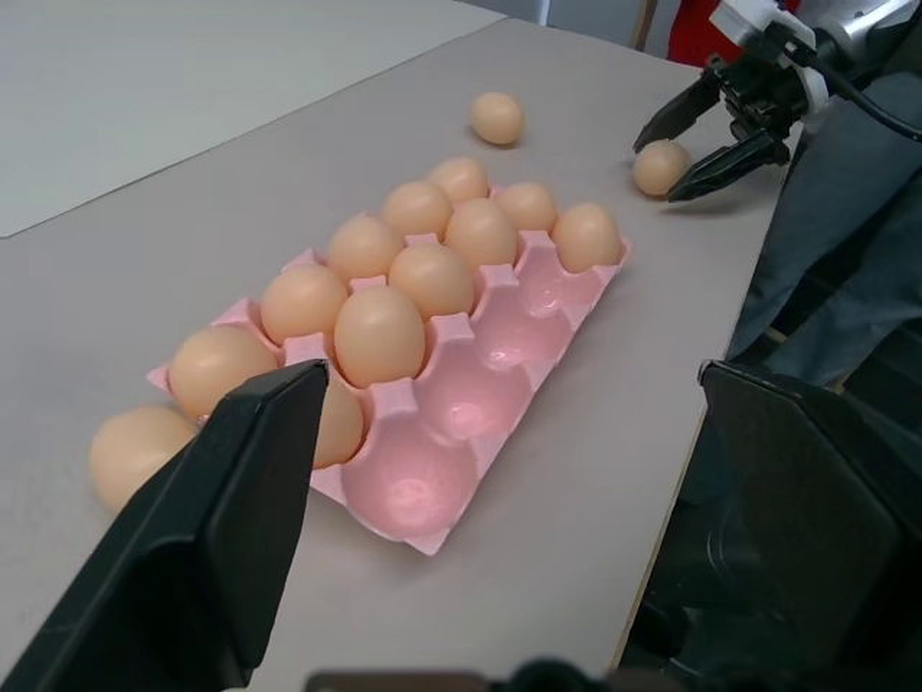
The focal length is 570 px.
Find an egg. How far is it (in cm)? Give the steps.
Pixel: (379, 335)
Opposite edges: (368, 289), (388, 380)
Size in pixels = sqrt((388 - 368)**2 + (380 - 289)**2) = 93 px
Physical size ~ 4.0 cm
Distance = focal length * physical size / size in pixels = 570 * 4.0 / 93 = 24.5 cm
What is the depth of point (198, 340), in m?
0.218
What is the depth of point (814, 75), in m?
0.354
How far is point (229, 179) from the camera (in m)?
0.378
